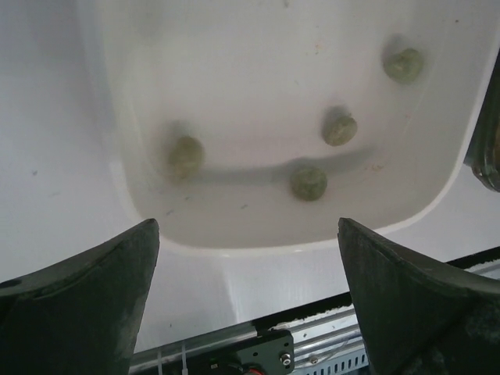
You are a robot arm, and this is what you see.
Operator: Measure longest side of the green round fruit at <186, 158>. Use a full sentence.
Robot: Lengthwise, the green round fruit at <186, 158> comes in at around 3.9 cm.
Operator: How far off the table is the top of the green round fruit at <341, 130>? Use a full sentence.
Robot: Measured up from the table, the highest point of the green round fruit at <341, 130> is at 2.1 cm.
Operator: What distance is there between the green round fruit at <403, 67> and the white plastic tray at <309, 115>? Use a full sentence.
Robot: The distance of the green round fruit at <403, 67> from the white plastic tray at <309, 115> is about 9.3 cm.
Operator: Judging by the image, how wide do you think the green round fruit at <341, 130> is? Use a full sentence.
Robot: The breadth of the green round fruit at <341, 130> is about 3.3 cm.
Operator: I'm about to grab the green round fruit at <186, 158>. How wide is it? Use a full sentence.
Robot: The width across the green round fruit at <186, 158> works out to 2.7 cm.
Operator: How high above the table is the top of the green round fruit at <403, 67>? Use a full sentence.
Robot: The top of the green round fruit at <403, 67> is 2.6 cm above the table.
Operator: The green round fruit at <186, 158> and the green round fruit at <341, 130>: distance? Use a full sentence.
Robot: The Euclidean distance from the green round fruit at <186, 158> to the green round fruit at <341, 130> measures 14.2 cm.
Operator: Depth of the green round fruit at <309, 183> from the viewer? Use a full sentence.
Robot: Along the camera's viewing axis, the green round fruit at <309, 183> is 28.3 cm out.
